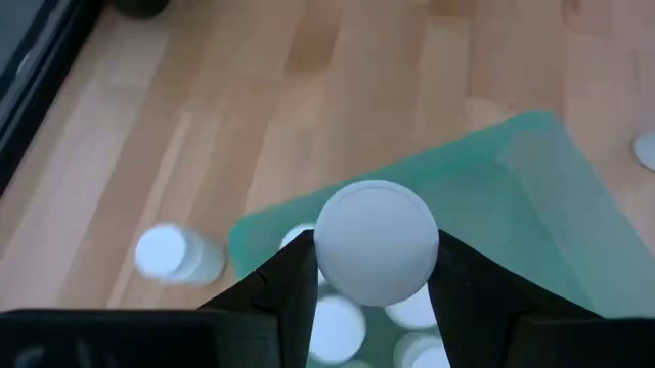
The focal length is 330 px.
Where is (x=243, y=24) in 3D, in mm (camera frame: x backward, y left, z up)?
(-371, 98, 184)

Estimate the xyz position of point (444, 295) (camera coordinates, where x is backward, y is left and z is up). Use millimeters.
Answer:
(-84, -29, -28)

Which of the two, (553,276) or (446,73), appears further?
(446,73)

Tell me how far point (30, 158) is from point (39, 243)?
0.302ft

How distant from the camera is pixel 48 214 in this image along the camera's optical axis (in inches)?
12.04

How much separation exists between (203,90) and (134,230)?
0.506 ft

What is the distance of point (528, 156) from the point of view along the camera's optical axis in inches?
10.84

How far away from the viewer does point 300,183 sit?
306mm

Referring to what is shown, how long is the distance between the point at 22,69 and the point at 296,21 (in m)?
0.291

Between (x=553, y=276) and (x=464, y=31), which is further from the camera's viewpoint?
(x=464, y=31)

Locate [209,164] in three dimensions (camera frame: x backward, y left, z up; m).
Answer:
(-0.316, 0.116, 0.022)

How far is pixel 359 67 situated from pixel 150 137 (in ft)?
0.731

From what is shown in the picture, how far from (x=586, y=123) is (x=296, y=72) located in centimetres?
28.9

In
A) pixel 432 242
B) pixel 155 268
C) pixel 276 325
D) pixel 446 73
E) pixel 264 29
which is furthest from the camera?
pixel 264 29

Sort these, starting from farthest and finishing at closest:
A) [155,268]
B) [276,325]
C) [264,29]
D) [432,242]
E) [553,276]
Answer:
[264,29]
[553,276]
[155,268]
[432,242]
[276,325]

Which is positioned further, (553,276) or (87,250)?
(87,250)

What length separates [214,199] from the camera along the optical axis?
0.304m

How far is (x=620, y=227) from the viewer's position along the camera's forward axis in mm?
278

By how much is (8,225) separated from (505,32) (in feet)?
1.724

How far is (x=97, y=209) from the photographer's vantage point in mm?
305

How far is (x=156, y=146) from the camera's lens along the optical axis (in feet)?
1.065

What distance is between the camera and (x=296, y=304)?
2.89 inches

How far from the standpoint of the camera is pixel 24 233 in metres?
0.300
